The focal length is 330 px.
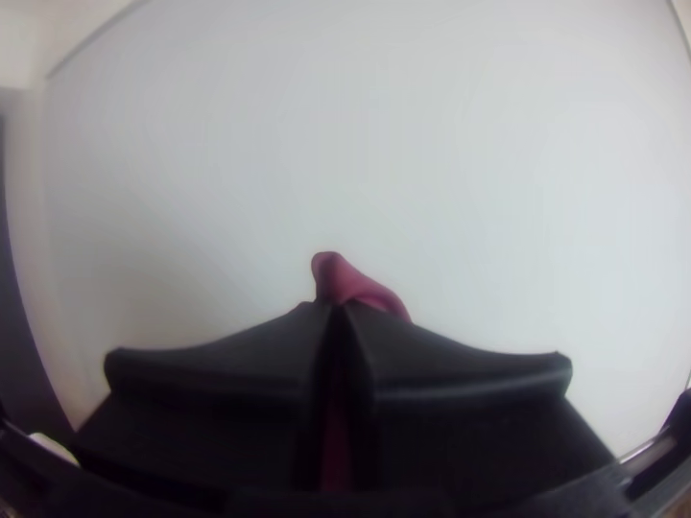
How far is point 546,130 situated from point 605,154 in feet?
0.406

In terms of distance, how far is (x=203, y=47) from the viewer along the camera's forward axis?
0.504 metres

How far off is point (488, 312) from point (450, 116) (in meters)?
0.322

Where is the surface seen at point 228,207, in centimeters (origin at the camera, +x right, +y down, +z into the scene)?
(-21.1, -9.0, 56.5)

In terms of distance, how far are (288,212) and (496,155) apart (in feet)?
1.152

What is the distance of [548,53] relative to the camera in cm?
38.9

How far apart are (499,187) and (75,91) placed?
1.081 meters

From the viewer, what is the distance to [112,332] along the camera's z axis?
2.401 feet

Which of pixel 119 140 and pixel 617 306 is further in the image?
pixel 119 140

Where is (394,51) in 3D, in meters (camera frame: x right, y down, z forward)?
(0.081, -0.328, 0.446)

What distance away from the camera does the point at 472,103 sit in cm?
44.3

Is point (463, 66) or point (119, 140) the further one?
point (119, 140)

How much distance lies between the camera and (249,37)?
0.484 meters

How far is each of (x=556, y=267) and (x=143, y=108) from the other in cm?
86.6

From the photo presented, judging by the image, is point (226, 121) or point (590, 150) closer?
point (590, 150)

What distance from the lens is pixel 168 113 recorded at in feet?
1.812

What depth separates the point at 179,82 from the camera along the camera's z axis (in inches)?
20.94

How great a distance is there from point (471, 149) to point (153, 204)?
0.621 m

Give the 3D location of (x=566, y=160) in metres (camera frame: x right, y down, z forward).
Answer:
(0.360, -0.147, 0.428)

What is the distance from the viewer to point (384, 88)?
465 mm

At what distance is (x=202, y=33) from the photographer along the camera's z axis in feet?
1.632
